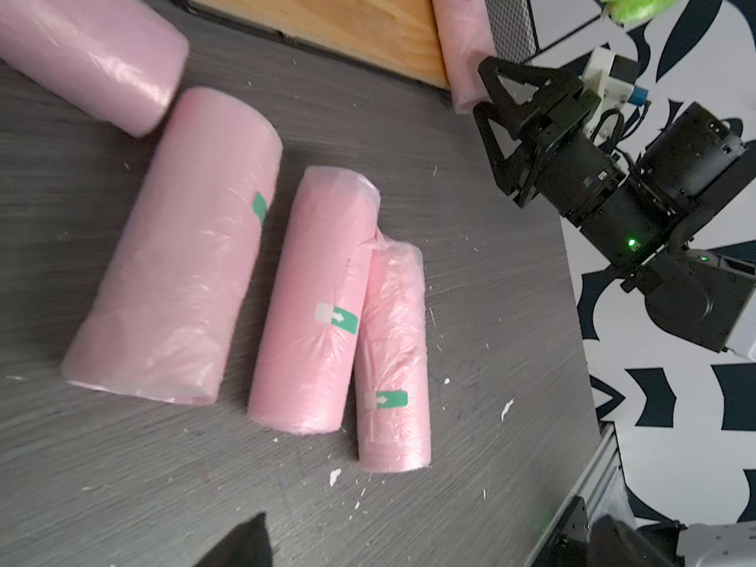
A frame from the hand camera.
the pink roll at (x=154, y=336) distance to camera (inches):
6
